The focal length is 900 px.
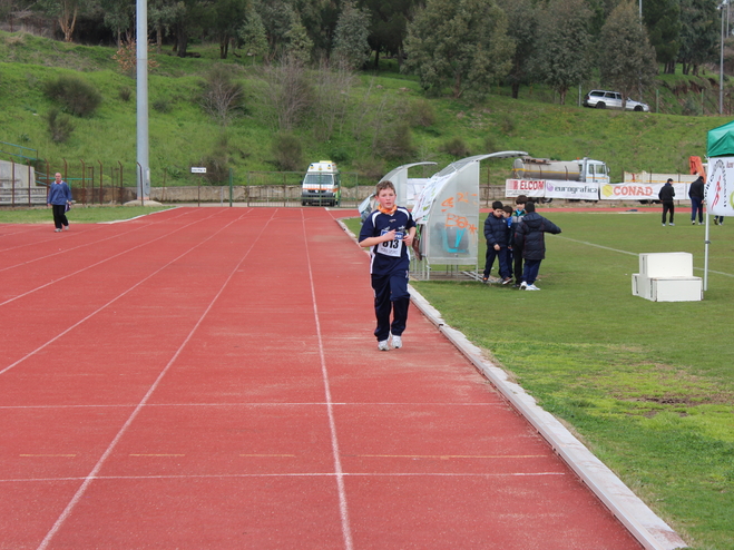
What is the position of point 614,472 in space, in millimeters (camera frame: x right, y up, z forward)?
(1554, -1242, 5597)

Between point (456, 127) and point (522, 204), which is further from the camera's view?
point (456, 127)

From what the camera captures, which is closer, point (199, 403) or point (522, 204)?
point (199, 403)

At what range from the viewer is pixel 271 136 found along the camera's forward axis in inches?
2880

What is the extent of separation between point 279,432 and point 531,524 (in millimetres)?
2446

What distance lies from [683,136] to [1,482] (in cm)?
7830

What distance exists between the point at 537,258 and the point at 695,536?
11.1 m

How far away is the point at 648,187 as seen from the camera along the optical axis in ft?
179

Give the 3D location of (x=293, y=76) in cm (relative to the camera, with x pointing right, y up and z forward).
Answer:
(-613, 1661, 7523)

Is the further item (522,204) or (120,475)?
(522,204)

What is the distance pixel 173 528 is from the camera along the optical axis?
4896 mm

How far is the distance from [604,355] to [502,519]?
5181mm

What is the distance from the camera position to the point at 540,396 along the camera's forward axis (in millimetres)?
7666

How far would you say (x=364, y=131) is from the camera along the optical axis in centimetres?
7593

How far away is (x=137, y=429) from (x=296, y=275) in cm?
1129

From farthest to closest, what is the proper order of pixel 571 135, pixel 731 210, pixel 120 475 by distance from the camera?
pixel 571 135, pixel 731 210, pixel 120 475

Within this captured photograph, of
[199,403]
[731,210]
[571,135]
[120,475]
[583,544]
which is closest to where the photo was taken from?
[583,544]

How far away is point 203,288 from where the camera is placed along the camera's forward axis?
15758 millimetres

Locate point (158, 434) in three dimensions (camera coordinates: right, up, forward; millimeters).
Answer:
(-1555, -1194, 6751)

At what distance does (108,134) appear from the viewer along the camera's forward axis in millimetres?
65442

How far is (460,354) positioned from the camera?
9934 millimetres

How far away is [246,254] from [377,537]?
59.6 feet

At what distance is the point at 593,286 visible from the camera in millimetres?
16235
